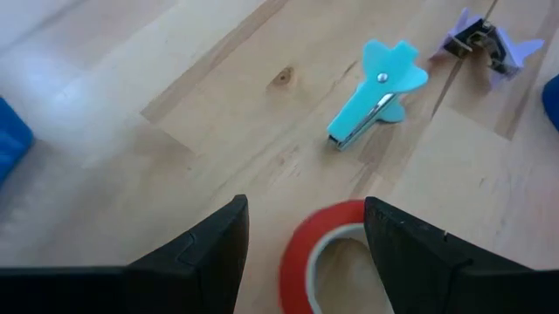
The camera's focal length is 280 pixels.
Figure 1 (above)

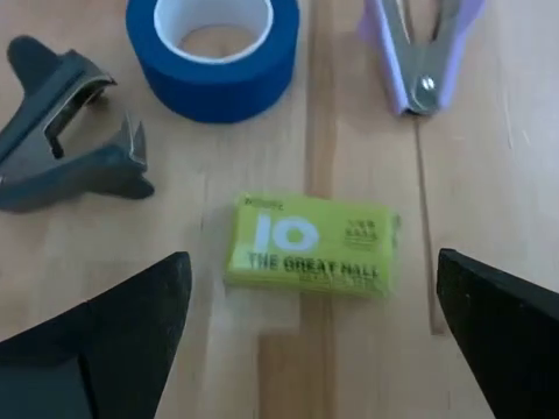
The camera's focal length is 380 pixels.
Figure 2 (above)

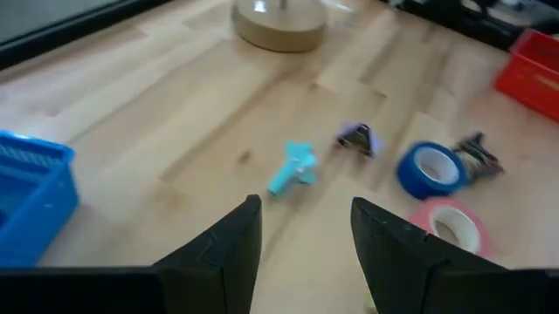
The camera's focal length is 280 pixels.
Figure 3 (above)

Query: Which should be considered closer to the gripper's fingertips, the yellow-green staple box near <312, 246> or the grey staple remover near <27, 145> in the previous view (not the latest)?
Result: the yellow-green staple box
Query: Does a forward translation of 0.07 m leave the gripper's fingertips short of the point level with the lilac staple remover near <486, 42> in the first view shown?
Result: yes
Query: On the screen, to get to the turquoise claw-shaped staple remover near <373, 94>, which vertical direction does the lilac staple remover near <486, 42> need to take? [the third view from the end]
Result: down
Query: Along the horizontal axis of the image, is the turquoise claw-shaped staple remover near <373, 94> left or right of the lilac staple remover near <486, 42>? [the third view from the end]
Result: left
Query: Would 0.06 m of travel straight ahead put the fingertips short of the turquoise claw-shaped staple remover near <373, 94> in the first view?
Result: no
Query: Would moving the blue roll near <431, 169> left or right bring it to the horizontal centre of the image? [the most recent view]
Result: left
